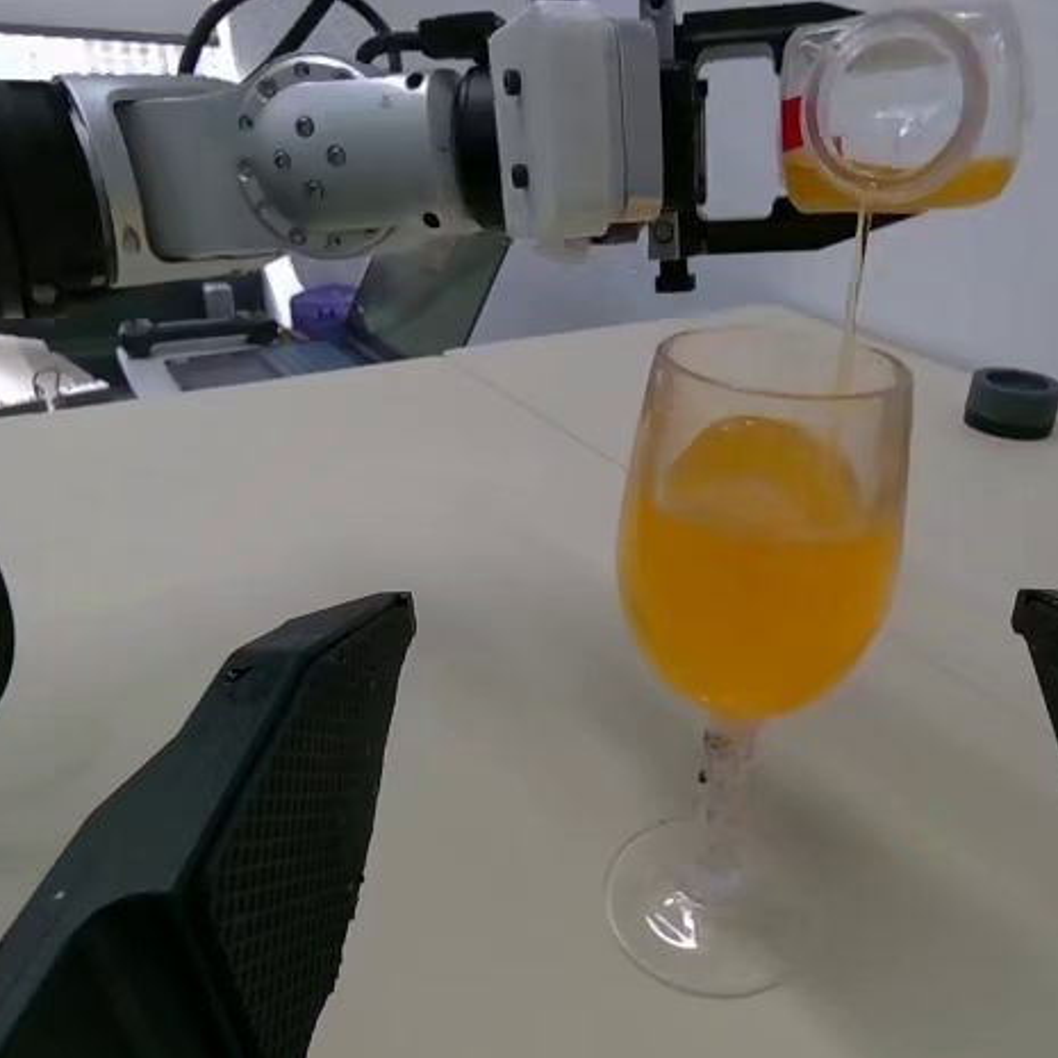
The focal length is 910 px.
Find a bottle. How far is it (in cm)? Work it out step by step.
Position in the image: (947, 94)
Opposite edges: (781, 131), (1025, 91)
Apparent size = √((1025 − 781)² + (131 − 91)²) = 247 px
Physical size ≈ 5.0 cm
Distance = focal length × physical size ÷ apparent size = 910 × 5.0 ÷ 247 = 18.4 cm
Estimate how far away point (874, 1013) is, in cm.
24.3
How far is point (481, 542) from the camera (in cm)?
46.2
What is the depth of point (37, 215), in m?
0.238
